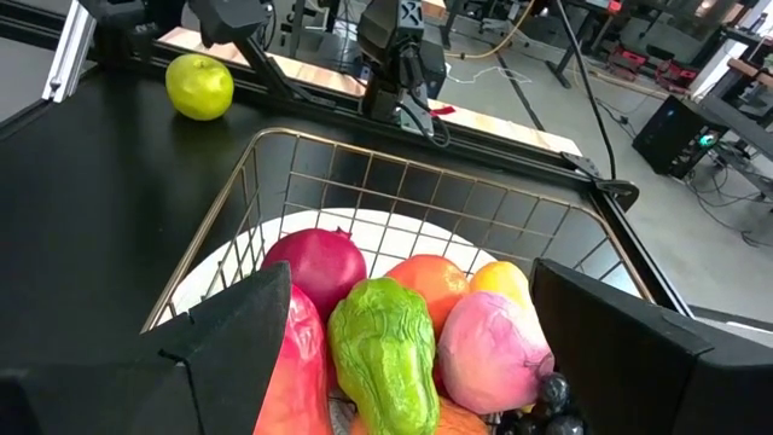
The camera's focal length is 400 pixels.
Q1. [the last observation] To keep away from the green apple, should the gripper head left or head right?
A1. Right.

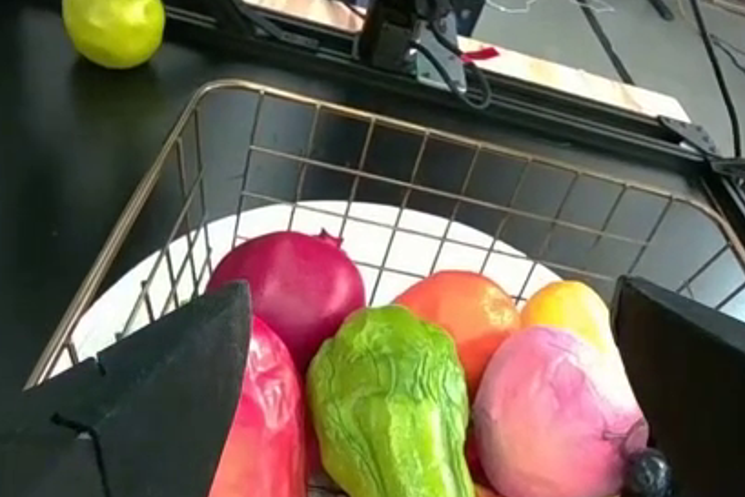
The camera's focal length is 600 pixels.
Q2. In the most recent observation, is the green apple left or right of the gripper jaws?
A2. Left.

